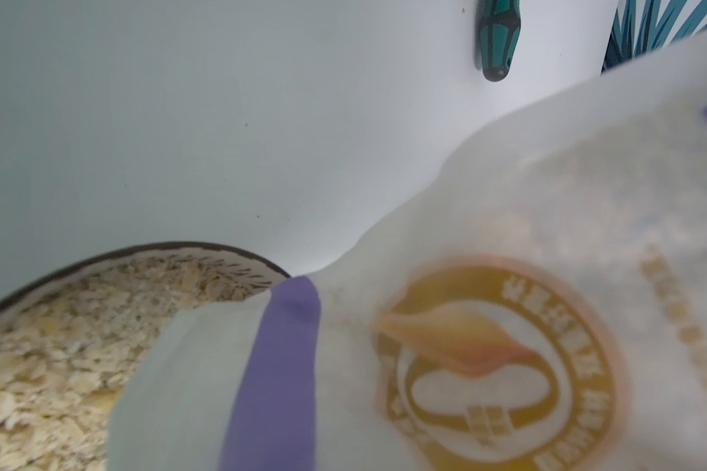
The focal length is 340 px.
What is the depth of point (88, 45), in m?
0.111
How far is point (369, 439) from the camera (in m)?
0.063
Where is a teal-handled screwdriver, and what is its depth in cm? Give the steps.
Pixel: (501, 8)
Edges: (483, 12), (520, 17)
Span in the image = sqrt((520 - 483)^2 + (17 - 12)^2) = 37 px
Actual span: about 2.7 cm
Depth = focal length * actual span / span in the image = 340 * 2.7 / 37 = 24.8 cm
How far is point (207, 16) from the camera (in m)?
0.133
